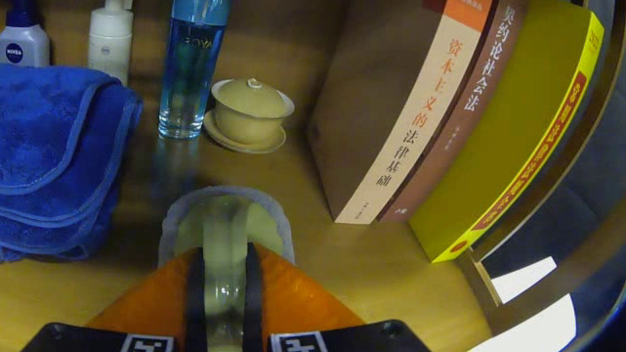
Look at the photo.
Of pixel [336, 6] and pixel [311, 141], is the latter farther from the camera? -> Yes.
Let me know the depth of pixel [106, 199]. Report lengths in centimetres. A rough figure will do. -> 18
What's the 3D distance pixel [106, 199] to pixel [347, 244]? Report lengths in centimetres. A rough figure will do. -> 19
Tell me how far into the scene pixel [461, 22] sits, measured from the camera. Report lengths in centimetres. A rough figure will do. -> 18
